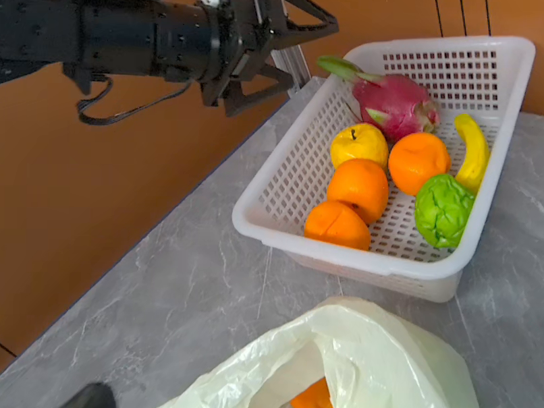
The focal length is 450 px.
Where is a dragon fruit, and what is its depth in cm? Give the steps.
Pixel: (397, 106)
Edges: (323, 56), (432, 132)
Apparent size = √((432 - 323)² + (132 - 56)²) = 133 px
Actual size ≈ 18.1 cm
Depth = focal length · actual size / apparent size = 450 · 18.1 / 133 = 61.2 cm
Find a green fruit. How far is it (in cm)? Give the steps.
Pixel: (442, 204)
Edges: (429, 243), (453, 177)
Apparent size = √((453 - 429)² + (243 - 177)²) = 70 px
Actual size ≈ 7.0 cm
Depth = focal length · actual size / apparent size = 450 · 7.0 / 70 = 45.0 cm
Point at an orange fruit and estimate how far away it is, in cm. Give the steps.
Pixel: (357, 187)
Edges: (335, 170), (387, 203)
Apparent size = √((387 - 335)² + (203 - 170)²) = 62 px
Actual size ≈ 7.2 cm
Depth = focal length · actual size / apparent size = 450 · 7.2 / 62 = 52.3 cm
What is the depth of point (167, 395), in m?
0.487
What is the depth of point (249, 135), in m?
0.872
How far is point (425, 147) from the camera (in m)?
0.551
